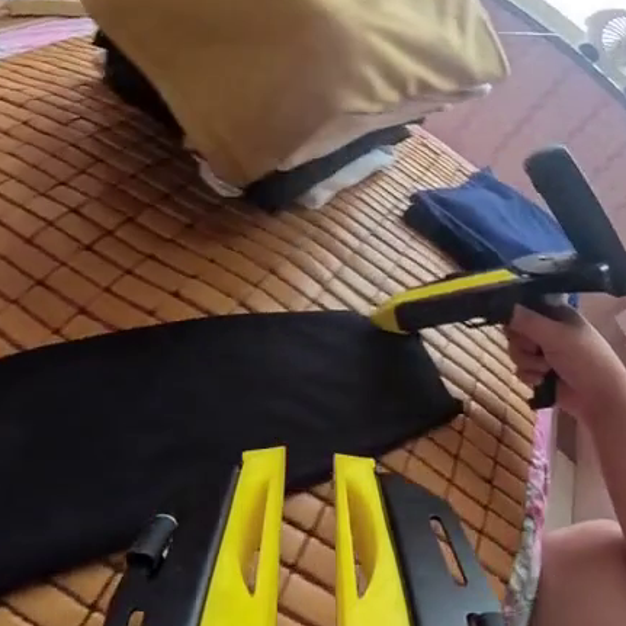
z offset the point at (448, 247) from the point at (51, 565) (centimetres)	41.9
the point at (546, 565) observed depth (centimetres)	33.5
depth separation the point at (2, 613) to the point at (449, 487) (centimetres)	18.4
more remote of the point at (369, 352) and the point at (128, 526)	point at (369, 352)
